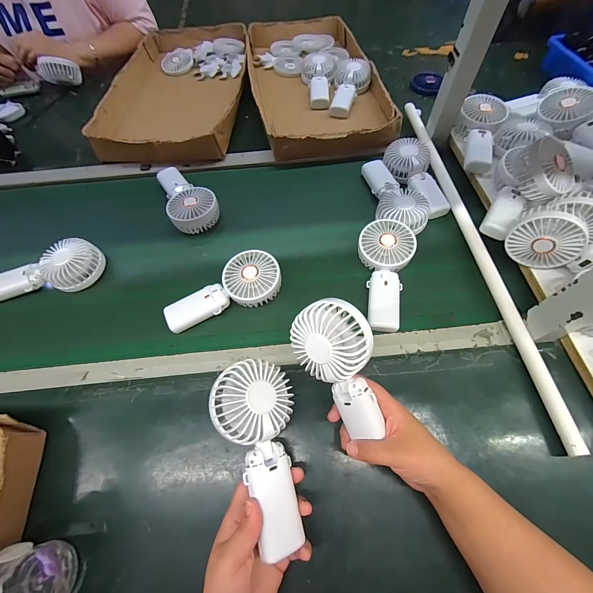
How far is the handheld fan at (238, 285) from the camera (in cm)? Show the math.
Opposite edges: (163, 309), (280, 269)
True span ≈ 19.4 cm
Apparent span = √((280 − 163)² + (309 − 269)²) = 124 px
Focal length ≈ 290 px
Distance from the camera = focal length × true span / apparent span = 290 × 19.4 / 124 = 45.4 cm
